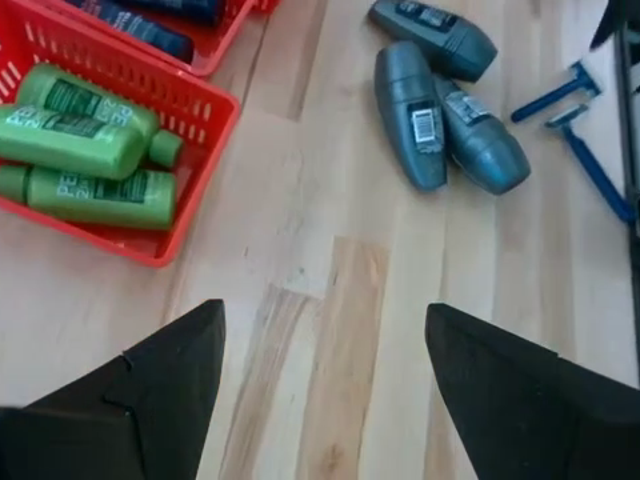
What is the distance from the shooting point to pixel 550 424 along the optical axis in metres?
0.067

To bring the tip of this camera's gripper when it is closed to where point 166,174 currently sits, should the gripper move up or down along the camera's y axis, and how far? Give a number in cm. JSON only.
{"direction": "up", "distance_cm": 6.2}

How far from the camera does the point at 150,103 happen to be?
0.274m

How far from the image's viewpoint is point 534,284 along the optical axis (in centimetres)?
36.5

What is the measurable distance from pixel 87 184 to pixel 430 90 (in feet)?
0.831

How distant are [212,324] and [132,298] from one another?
196mm

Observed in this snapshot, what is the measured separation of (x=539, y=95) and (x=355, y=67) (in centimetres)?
19.4

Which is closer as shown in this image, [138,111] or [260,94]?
[138,111]

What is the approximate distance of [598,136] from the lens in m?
0.445

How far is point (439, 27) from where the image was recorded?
36.7 cm

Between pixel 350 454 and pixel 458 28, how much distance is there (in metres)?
0.339

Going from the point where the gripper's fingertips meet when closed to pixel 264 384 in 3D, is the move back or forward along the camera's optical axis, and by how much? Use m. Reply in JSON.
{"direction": "forward", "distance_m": 0.162}

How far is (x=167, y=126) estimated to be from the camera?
289 mm

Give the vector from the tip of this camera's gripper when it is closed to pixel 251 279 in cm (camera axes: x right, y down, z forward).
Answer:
(-4.9, 0.6, 17.9)

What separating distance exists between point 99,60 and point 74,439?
0.896 feet

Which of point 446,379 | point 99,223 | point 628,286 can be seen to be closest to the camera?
point 446,379

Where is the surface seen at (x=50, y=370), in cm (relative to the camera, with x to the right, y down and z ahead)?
(-15.5, 7.5, 23.4)

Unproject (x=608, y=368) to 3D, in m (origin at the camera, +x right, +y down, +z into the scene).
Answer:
(0.234, 0.105, 0.365)

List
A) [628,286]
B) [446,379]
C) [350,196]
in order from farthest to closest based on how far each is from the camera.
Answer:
[628,286], [350,196], [446,379]

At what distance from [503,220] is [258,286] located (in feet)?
0.718

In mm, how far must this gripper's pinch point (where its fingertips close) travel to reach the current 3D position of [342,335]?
195

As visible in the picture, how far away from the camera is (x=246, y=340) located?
276 millimetres

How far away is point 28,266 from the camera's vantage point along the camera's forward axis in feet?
0.804

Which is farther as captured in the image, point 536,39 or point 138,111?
point 536,39

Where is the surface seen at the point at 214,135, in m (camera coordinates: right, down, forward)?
(-0.070, -0.069, 0.280)

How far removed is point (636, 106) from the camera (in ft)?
1.571

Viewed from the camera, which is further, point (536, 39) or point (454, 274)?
point (536, 39)
